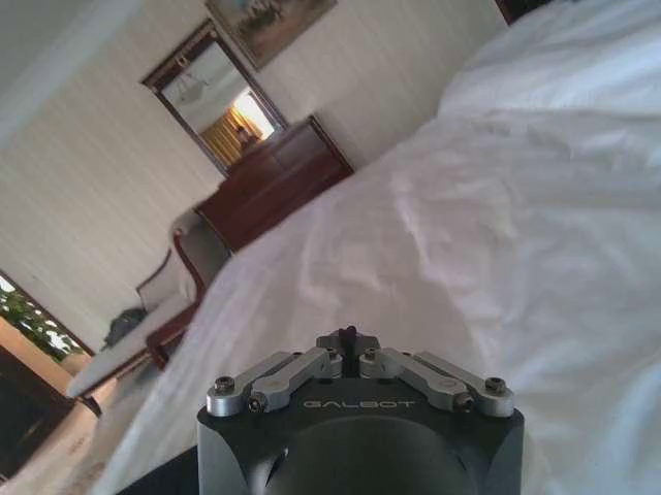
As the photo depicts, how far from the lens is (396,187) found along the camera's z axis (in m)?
1.00

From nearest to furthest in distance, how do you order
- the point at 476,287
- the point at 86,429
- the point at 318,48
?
the point at 476,287 < the point at 318,48 < the point at 86,429

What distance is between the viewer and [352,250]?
83.6cm

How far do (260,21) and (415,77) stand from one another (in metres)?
1.27

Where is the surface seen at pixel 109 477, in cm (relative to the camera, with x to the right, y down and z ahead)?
(-37.9, 39.8, 70.2)

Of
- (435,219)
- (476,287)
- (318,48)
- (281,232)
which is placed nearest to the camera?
(476,287)

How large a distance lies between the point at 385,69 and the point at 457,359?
3160 mm

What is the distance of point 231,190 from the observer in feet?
10.07

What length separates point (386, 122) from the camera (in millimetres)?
3302

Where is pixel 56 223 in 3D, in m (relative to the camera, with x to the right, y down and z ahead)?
(-2.455, -0.254, 3.646)

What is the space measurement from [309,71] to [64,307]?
3.24m

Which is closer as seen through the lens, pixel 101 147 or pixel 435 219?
pixel 435 219

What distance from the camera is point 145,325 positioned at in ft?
11.23

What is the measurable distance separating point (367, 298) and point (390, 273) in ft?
0.19

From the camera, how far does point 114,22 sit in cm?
305.7

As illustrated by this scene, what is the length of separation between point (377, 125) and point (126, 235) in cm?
244.6

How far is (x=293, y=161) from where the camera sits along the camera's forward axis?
297.9 centimetres

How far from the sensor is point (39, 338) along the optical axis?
4.88 meters

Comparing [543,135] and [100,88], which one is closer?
[543,135]

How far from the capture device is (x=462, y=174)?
740 mm

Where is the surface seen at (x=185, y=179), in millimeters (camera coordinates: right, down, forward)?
(-1221, -618, 3497)

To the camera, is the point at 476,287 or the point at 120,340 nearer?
the point at 476,287

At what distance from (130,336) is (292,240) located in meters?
2.79
